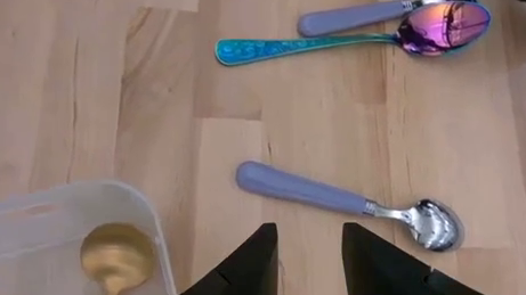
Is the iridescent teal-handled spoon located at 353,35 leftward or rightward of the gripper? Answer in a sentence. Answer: Aligning the TCP with the iridescent teal-handled spoon located at 353,35 requires a shift to the right.
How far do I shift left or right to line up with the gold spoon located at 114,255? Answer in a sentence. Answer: Measured left/right from the fingertips, the gold spoon located at 114,255 sits 0.099 meters left.
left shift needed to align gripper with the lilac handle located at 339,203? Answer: nope
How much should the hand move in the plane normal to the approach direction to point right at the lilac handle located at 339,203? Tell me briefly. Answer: Move 0.028 meters right and 0.048 meters down.
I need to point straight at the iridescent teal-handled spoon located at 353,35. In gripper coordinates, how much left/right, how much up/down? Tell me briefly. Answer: Move 0.044 meters right and 0.055 meters up.
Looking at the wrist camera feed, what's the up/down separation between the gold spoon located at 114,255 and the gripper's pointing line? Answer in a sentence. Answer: In end-effector coordinates, the vertical delta from the gripper's pointing axis to the gold spoon located at 114,255 is 0.055 meters down.
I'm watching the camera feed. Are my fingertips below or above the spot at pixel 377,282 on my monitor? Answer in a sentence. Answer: In the picture, the fingertips are above the spot at pixel 377,282.
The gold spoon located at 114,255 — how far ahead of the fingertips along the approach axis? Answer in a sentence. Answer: Measured along the approach axis, the fingertips are short of the gold spoon located at 114,255 by 0.073 meters.
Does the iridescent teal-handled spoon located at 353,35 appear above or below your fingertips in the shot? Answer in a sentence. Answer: In the shot, the iridescent teal-handled spoon located at 353,35 is above the fingertips.
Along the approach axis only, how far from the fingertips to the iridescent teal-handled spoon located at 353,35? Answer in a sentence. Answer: The approach depth from the fingertips to the iridescent teal-handled spoon located at 353,35 is about 0.198 meters.
